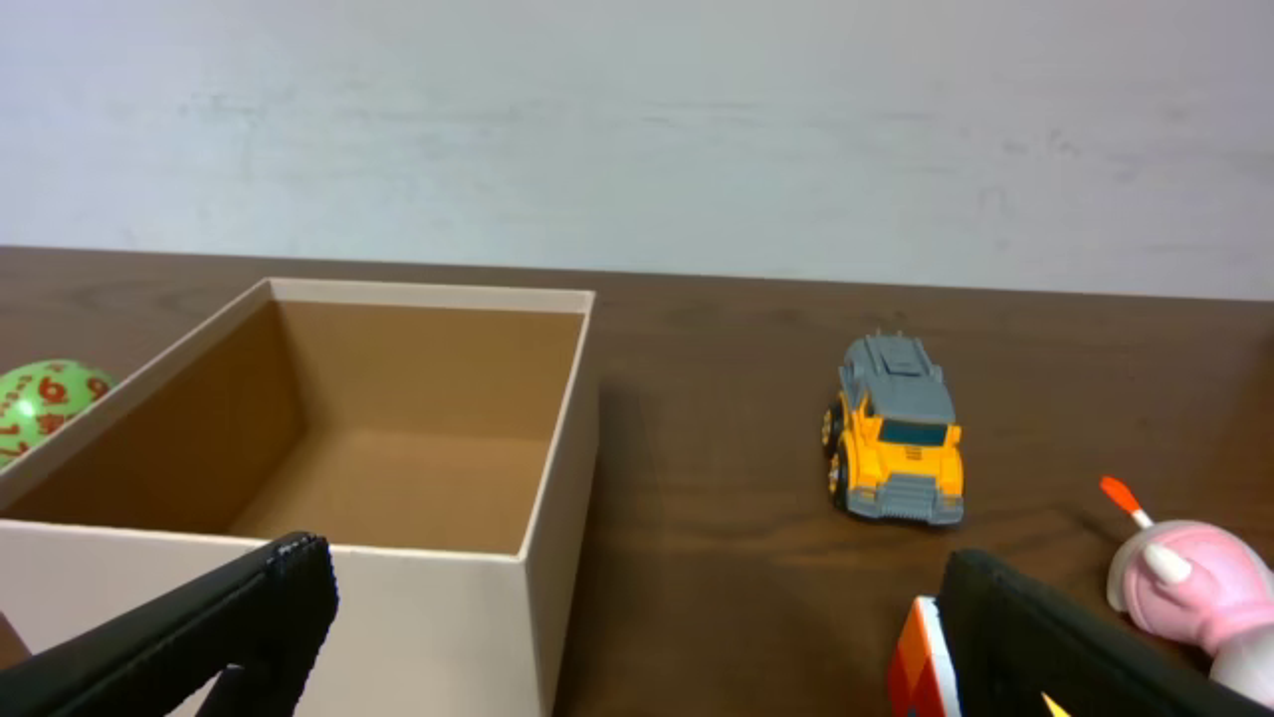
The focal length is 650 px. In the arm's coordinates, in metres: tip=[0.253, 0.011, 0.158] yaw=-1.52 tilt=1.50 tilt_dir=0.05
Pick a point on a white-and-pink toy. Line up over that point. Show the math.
White-and-pink toy: at (1191, 580)
Spot straight below the gripper: below the picture
Error right in the picture ~ 0.219 m
Error up in the picture ~ 0.118 m
Picture right, in the arm's axes = (cos(yaw), sin(yaw)) = (cos(-1.52), sin(-1.52)) = (0.051, -0.999)
Picture up, in the arm's axes = (-sin(yaw), cos(yaw)) = (0.999, 0.051)
Move = error right * picture right + error up * picture up = 0.219 * (0.051, -0.999) + 0.118 * (0.999, 0.051) = (0.129, -0.213) m
Target = tip + move = (0.253, 0.011) + (0.129, -0.213) = (0.382, -0.202) m
Length of the move = sqrt(0.129**2 + (-0.213)**2) = 0.249 m
Lined up already (within 0.02 m)? 0.249 >= 0.02, so no
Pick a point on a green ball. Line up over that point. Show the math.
Green ball: at (50, 389)
Spot straight below the gripper: below the picture
Error right in the picture ~ -0.308 m
Error up in the picture ~ 0.214 m
Picture right, in the arm's axes = (cos(yaw), sin(yaw)) = (cos(-1.52), sin(-1.52)) = (0.051, -0.999)
Picture up, in the arm's axes = (-sin(yaw), cos(yaw)) = (0.999, 0.051)
Move = error right * picture right + error up * picture up = -0.308 * (0.051, -0.999) + 0.214 * (0.999, 0.051) = (0.198, 0.319) m
Target = tip + move = (0.253, 0.011) + (0.198, 0.319) = (0.451, 0.330) m
Length of the move = sqrt(0.198**2 + 0.319**2) = 0.375 m
Lined up already (within 0.02 m)? 0.375 >= 0.02, so no
